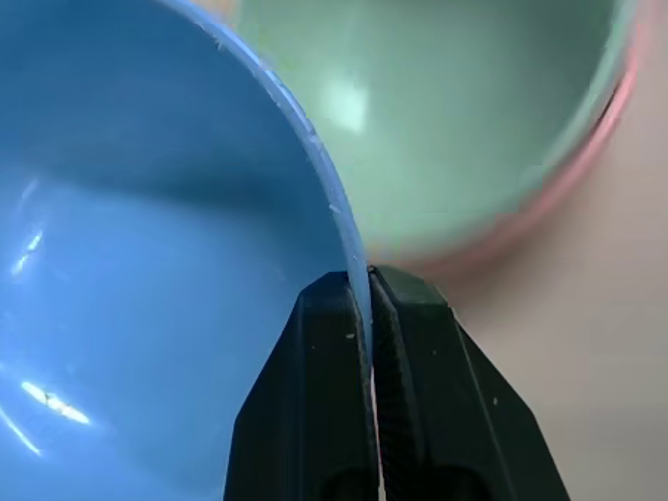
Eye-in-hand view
Q1. Work out how far point (141, 481) is from the camera's viewpoint.
A1. Approximately 13.9 centimeters.

Q2. Checking: how far is point (59, 387) from my camera right now?
A2. Approximately 14.5 centimeters.

Q3. I'm trying to figure out how much farther back point (240, 260) is than point (237, 450). Any idea?
A3. Approximately 6.9 centimeters.

Q4. Give the 3D distance separating point (70, 305) and the green bowl at (454, 46).
A4. Approximately 16.5 centimeters.

Q5. Find the distance between the green bowl at (454, 46) and the camera.
A5. Approximately 22.4 centimeters.

Q6. How far does the camera sit from point (70, 305)?
A6. Approximately 14.5 centimeters.

